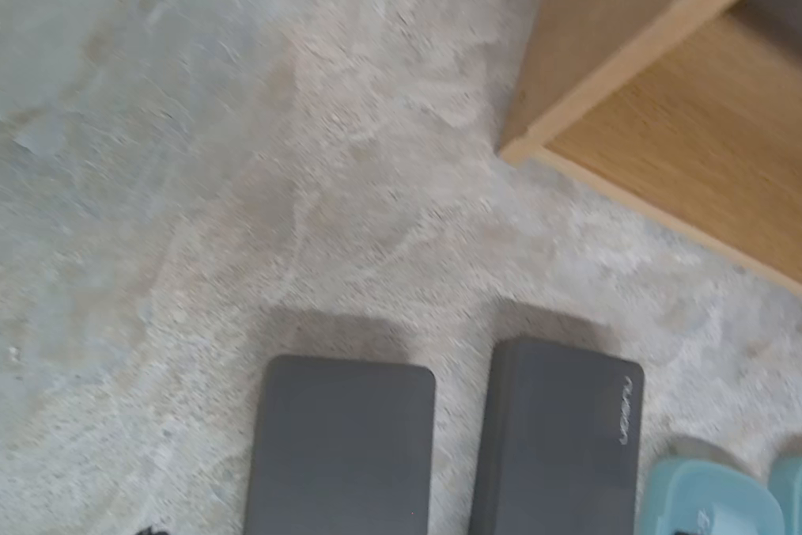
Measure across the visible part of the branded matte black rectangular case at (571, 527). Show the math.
Physical size ~ 7.2 cm
Edges: (471, 520), (632, 532)
Apparent size = sqrt((632 - 471)**2 + (532 - 520)**2) = 161 px
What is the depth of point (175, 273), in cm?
21.4
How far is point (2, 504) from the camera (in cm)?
18.5
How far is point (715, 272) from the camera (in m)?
0.298
